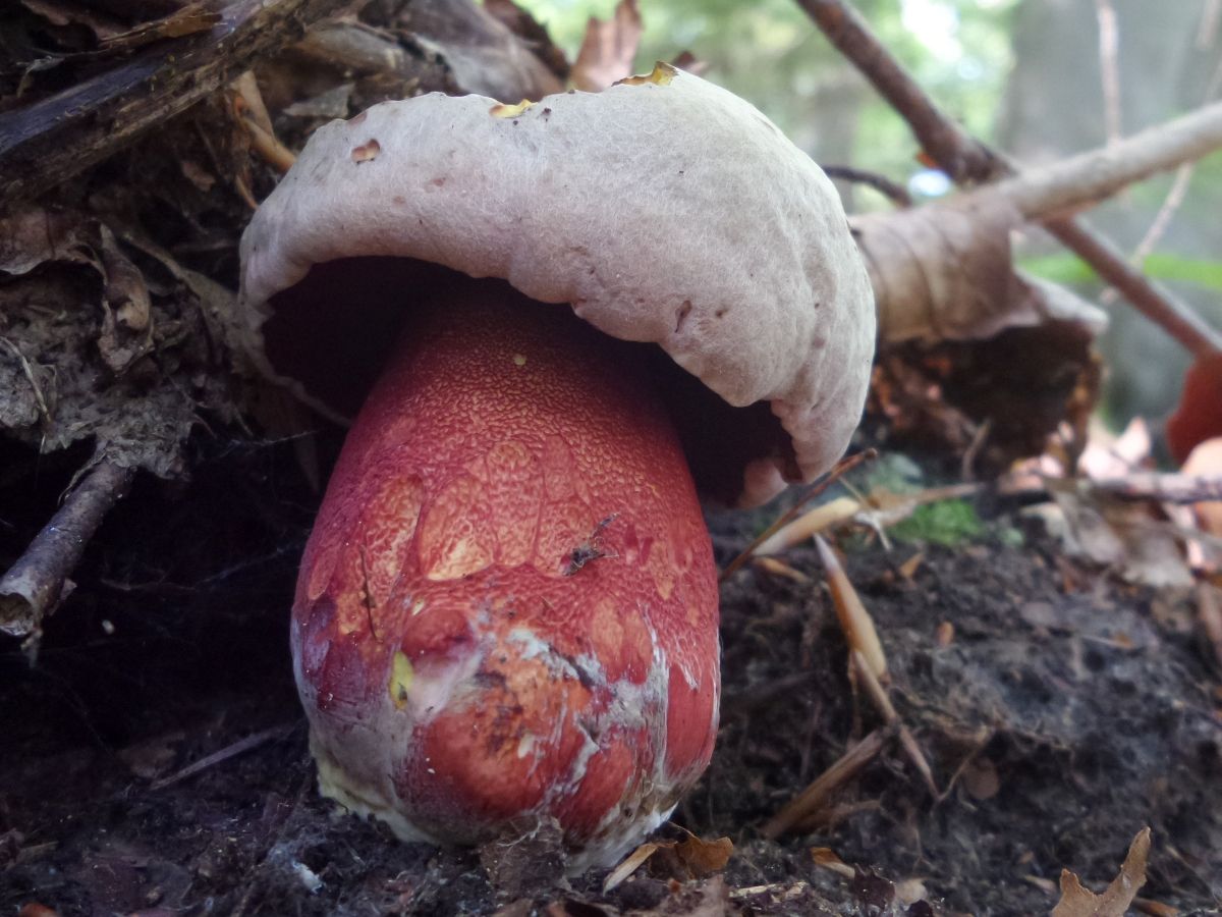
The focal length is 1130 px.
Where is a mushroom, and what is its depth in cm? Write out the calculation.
Pixel: (545, 438)
Edge pixels: (465, 842), (612, 90)
Apparent span = √((612 - 465)² + (842 - 90)²) = 766 px
Physical span ≈ 11.2 cm
Distance from the camera = focal length × physical span / apparent span = 1130 × 11.2 / 766 = 16.5 cm
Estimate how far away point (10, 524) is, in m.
0.175
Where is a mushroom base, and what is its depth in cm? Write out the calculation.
Pixel: (507, 589)
Edge pixels: (497, 286), (517, 833)
Apparent span = √((517 - 497)² + (833 - 286)²) = 547 px
Physical span ≈ 8.1 cm
Distance from the camera = focal length × physical span / apparent span = 1130 × 8.1 / 547 = 16.7 cm
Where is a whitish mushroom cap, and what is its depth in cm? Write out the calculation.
Pixel: (606, 236)
Edge pixels: (303, 158), (870, 305)
Apparent span = √((870 - 303)² + (305 - 158)²) = 586 px
Physical span ≈ 8.2 cm
Distance from the camera = focal length × physical span / apparent span = 1130 × 8.2 / 586 = 15.8 cm
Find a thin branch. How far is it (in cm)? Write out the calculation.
Pixel: (225, 754)
Edge pixels: (149, 788), (294, 722)
Apparent span = √((294 - 149)² + (788 - 722)²) = 159 px
Physical span ≈ 2.6 cm
Distance from the camera = focal length × physical span / apparent span = 1130 × 2.6 / 159 = 18.5 cm
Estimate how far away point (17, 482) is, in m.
0.179
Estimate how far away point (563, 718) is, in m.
0.157
